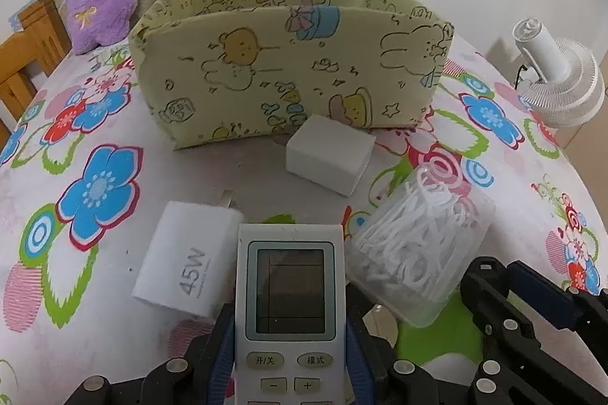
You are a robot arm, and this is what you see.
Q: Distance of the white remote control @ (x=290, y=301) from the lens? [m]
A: The white remote control @ (x=290, y=301) sits about 0.108 metres away.
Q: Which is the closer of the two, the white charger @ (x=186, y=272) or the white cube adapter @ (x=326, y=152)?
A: The white charger is closer.
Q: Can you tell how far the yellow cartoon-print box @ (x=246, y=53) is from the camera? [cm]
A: Looks like 13.0 centimetres.
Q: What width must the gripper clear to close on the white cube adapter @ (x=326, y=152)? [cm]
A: roughly 4.8 centimetres
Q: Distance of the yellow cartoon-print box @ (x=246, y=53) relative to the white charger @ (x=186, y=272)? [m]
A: 0.118 metres
